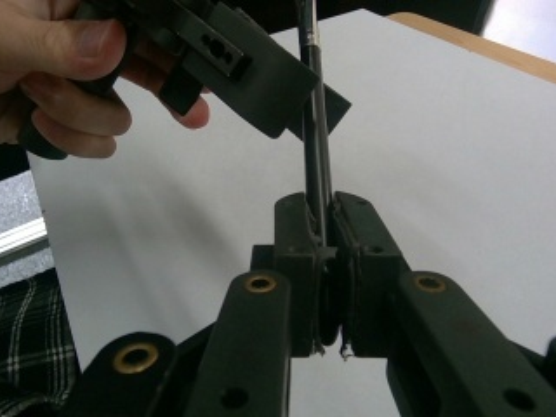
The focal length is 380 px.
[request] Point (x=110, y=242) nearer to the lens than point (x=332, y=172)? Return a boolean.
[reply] True
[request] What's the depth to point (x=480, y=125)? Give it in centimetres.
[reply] Estimated at 35.0 cm.
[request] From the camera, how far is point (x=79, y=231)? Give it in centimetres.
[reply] It's 27.8 cm away.
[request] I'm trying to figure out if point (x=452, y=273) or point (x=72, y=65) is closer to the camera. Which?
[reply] Point (x=72, y=65), I think.
